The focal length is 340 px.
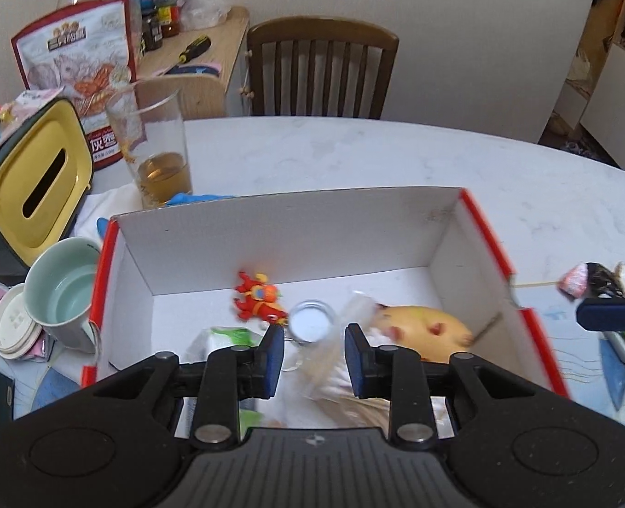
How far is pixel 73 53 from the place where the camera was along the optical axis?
0.995 ft

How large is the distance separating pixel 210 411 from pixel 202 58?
71.6cm

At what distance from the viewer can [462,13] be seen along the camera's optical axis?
0.86m

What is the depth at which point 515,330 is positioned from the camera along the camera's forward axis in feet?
0.67

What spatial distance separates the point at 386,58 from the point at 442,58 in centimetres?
27.1

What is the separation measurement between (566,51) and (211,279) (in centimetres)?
152.1

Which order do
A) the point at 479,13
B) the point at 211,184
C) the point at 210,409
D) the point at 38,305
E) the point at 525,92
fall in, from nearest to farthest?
the point at 210,409 → the point at 38,305 → the point at 211,184 → the point at 479,13 → the point at 525,92

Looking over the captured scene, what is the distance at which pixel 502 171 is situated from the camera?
18.28 inches

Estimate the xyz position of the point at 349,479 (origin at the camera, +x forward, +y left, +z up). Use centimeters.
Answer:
(4.9, -0.6, -3.8)

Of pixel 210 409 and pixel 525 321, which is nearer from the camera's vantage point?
pixel 210 409

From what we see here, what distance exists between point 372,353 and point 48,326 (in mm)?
232

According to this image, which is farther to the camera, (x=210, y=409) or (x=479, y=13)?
(x=479, y=13)

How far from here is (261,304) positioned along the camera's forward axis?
11.31 inches

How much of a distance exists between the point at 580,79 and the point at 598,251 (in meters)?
2.75

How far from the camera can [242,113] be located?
0.79 m

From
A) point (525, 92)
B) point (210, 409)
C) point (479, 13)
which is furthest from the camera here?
point (525, 92)

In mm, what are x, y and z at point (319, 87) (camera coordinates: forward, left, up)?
(1033, -23, 540)

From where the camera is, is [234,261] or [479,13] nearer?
[234,261]

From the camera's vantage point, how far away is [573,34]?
0.85m

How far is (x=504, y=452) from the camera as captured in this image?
4.9cm

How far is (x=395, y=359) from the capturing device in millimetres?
94

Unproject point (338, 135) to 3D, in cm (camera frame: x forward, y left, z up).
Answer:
(48.1, -3.8, 17.2)

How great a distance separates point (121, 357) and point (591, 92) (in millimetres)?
3108
